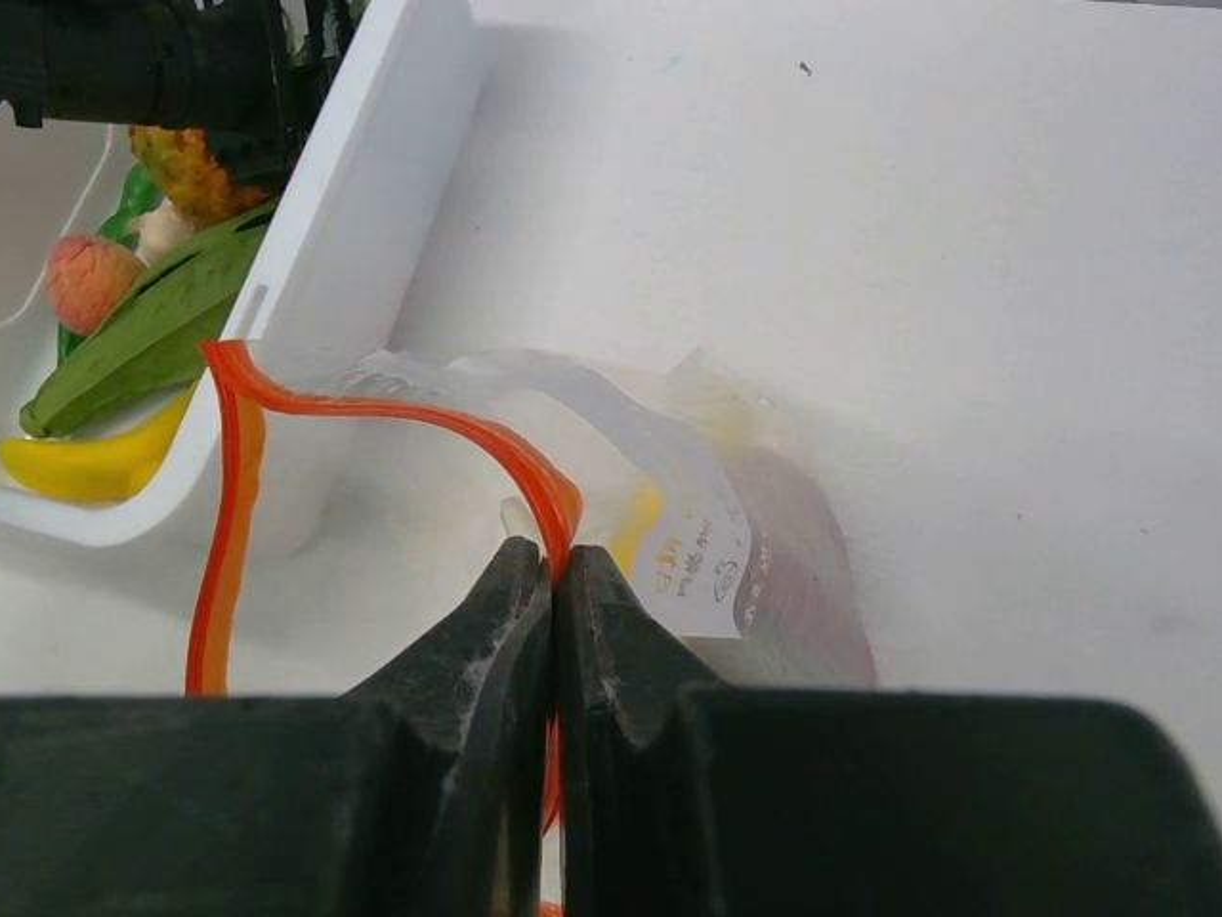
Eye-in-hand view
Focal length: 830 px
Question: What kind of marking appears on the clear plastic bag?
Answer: The bag bears small printed characters in dark, yellow and white tones.

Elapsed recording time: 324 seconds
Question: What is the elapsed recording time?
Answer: The elapsed recording time is 324 seconds.

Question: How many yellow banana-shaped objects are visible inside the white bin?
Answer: There is one yellow banana-shaped object in the bin.

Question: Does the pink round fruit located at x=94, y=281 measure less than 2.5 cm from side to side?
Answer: no

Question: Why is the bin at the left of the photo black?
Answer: The bin is white, not black.

